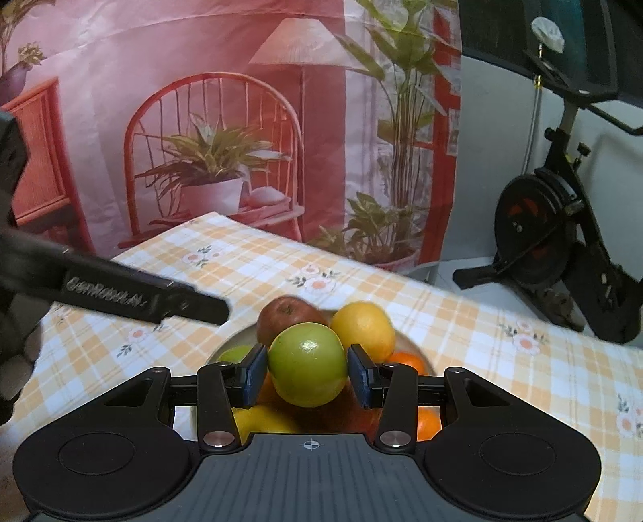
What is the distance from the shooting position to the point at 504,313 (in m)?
0.317

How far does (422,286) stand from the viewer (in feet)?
1.225

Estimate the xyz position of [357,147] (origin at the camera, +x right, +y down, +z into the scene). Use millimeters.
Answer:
(123, -333, 691)

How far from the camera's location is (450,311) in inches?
12.89

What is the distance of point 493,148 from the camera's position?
1067 mm

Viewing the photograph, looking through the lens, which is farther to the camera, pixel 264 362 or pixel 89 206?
pixel 89 206

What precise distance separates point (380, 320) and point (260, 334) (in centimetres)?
10.1

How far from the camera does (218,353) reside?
250mm

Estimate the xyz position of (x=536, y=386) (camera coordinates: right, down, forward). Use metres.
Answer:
(0.226, 0.104, 0.219)

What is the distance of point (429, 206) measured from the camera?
84.3 centimetres

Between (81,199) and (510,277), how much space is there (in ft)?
5.115

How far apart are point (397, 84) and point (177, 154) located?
562 mm

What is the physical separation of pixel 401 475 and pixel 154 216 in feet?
2.303

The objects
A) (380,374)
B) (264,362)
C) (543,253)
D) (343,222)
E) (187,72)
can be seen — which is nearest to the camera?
(380,374)

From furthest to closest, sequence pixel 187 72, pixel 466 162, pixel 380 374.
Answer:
pixel 466 162, pixel 187 72, pixel 380 374

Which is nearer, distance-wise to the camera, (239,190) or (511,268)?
(239,190)

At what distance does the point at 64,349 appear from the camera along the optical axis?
10.78 inches

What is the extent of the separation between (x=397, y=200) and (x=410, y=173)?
0.287 ft

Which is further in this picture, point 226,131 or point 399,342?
point 226,131

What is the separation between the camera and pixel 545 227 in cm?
85.4

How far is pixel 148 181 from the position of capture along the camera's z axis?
0.565 metres

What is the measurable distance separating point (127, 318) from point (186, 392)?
2.09 inches

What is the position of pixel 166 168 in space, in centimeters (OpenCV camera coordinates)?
(-30.7, -24.3, 56.7)
